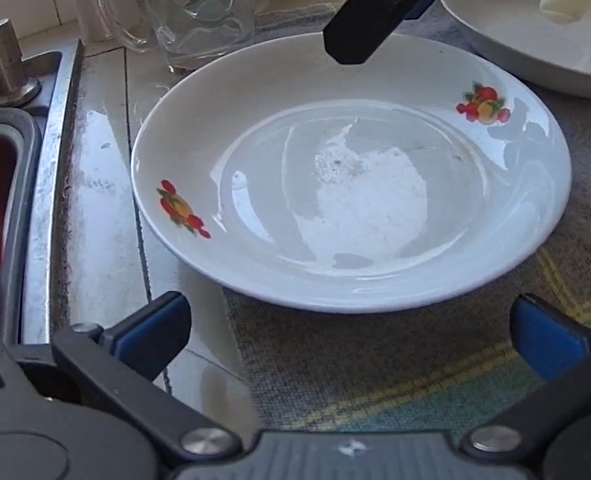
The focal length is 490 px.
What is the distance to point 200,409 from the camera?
0.152 meters

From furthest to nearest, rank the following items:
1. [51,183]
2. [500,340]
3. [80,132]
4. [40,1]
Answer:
1. [40,1]
2. [80,132]
3. [51,183]
4. [500,340]

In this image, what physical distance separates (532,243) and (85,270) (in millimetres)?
173

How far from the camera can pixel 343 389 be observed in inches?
5.77

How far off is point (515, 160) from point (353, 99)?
8.9 centimetres

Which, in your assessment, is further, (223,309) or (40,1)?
(40,1)

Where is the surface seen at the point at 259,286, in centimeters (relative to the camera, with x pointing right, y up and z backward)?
(-1.1, -1.4, -14.5)

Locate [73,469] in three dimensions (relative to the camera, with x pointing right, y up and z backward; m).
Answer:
(-0.028, -0.029, -0.052)

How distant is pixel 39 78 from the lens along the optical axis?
33.4cm

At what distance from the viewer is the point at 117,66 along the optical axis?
0.321 meters

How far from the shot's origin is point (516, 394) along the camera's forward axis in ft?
0.455

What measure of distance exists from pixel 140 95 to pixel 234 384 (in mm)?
203

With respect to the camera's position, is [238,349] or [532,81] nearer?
[238,349]

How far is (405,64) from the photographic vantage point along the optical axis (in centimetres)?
23.6

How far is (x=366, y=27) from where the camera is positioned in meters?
0.144

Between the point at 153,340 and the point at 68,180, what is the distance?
5.99 inches

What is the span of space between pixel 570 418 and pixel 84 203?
221 millimetres

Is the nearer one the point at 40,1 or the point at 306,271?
the point at 306,271

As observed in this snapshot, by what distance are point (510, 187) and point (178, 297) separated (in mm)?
132

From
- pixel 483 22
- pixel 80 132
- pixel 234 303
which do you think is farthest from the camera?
pixel 483 22

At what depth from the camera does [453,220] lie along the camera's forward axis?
18.4cm

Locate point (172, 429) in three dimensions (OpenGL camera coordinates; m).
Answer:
(-0.018, -0.028, -0.067)

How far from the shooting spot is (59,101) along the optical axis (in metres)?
0.282
